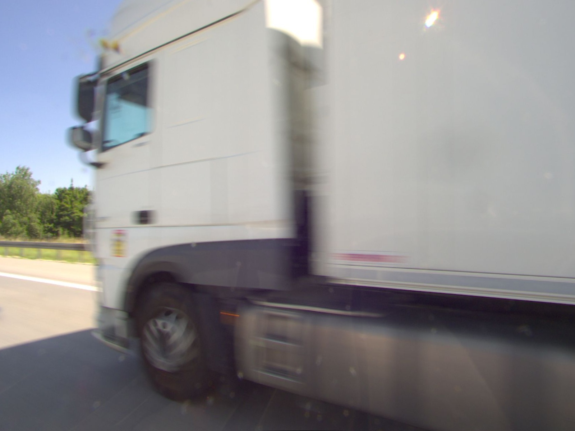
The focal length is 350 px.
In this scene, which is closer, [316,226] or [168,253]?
[316,226]

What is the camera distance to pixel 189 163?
2915 mm

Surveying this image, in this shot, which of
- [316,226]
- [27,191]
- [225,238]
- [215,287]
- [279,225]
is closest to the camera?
[316,226]

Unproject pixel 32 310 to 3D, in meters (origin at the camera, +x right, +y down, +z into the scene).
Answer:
(-4.52, 1.63, 6.42)

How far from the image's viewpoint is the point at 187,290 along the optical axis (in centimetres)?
285

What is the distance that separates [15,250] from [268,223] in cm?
2512

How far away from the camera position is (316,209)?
2.24 m

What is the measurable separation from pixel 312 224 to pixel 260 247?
44 cm

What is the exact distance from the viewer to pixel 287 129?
7.81 feet

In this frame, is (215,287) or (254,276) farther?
(215,287)

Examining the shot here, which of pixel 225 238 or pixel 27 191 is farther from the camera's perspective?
pixel 27 191

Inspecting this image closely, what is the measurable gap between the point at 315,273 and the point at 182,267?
4.12ft

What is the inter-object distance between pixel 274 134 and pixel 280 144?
9 cm

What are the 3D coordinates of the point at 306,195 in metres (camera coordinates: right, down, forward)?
(0.12, -0.12, 2.29)

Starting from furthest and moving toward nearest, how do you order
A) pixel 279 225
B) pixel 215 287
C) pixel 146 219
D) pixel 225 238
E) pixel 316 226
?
pixel 146 219
pixel 215 287
pixel 225 238
pixel 279 225
pixel 316 226

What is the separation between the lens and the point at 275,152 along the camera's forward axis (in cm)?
242

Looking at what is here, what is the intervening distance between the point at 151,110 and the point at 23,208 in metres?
67.6

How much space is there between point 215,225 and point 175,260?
534mm

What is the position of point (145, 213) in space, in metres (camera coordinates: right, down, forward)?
(-1.23, -0.02, 3.13)

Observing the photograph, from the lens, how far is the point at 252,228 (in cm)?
252

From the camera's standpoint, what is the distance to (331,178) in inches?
85.5

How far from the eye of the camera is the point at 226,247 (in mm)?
2636

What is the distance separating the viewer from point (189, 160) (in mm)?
2906
